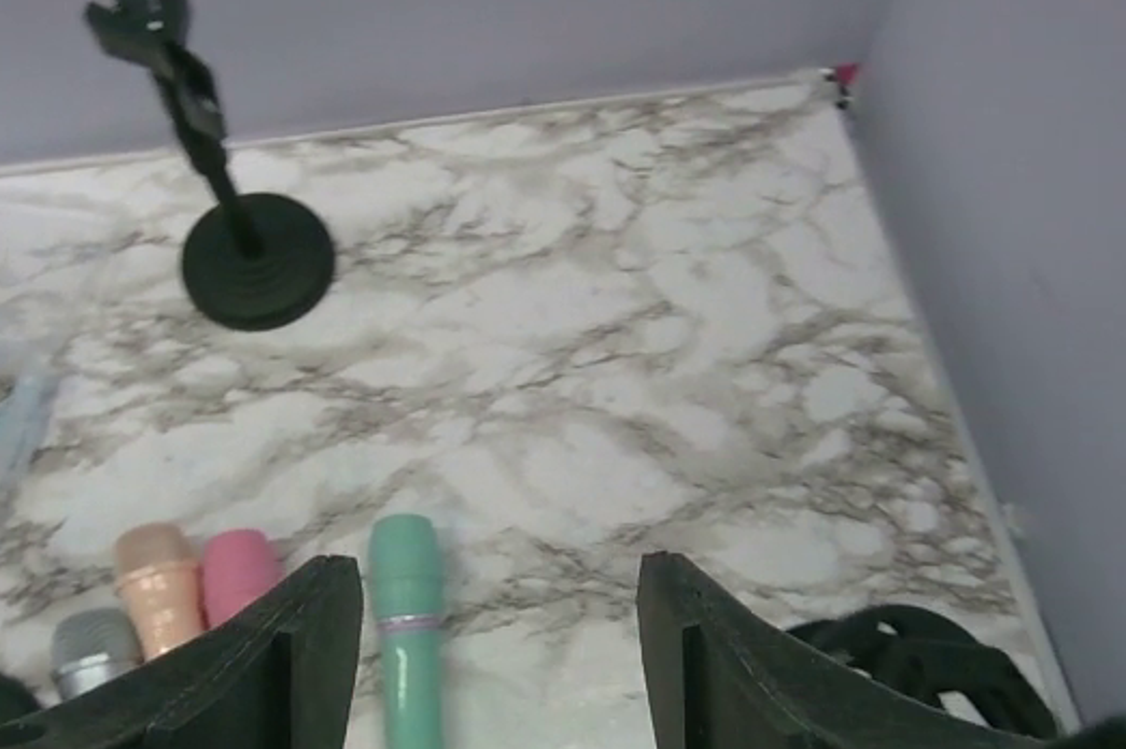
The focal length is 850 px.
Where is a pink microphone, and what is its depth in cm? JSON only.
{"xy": [242, 567], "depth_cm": 48.9}
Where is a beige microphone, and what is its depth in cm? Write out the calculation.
Pixel: (156, 564)
Opposite edges: (124, 601), (197, 570)
Span in pixels = √((197 - 124)² + (601 - 570)²) = 79 px
Physical span ≈ 4.3 cm
Distance from the camera = focal length × physical span / span in pixels = 850 × 4.3 / 79 = 46.3 cm
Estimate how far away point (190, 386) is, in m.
0.573
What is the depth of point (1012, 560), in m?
0.541
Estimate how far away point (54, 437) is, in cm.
55.7
